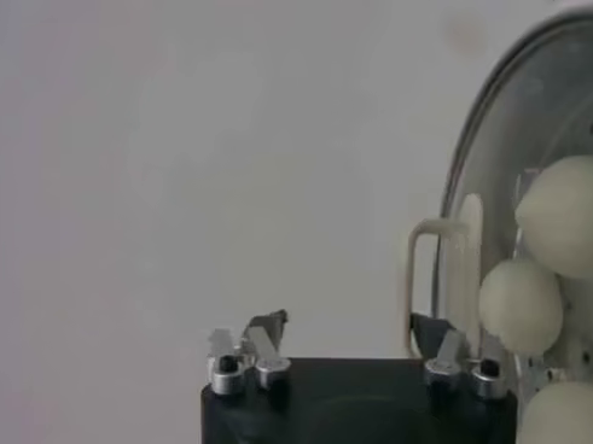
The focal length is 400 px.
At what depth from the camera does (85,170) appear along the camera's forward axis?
23.45 inches

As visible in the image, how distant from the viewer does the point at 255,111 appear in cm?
59.2

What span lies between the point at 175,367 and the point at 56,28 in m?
0.502

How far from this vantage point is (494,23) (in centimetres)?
53.8

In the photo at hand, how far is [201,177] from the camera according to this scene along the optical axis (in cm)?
59.1

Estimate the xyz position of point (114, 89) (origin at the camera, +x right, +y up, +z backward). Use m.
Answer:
(-0.260, 0.189, -0.593)

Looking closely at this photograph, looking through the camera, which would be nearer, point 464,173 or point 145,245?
point 464,173

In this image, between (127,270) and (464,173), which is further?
(127,270)

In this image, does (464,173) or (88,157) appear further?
(88,157)

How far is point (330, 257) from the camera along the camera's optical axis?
564 mm

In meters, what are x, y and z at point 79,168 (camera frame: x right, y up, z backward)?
(-0.309, 0.077, -0.596)

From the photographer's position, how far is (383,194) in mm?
561

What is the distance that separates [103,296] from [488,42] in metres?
0.654

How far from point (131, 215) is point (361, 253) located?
13.18 inches

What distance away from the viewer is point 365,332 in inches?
21.54

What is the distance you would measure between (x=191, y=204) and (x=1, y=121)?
0.946 ft

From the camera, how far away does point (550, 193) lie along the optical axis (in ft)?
0.722

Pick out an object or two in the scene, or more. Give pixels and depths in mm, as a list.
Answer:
- buns [579,216]: 209 mm
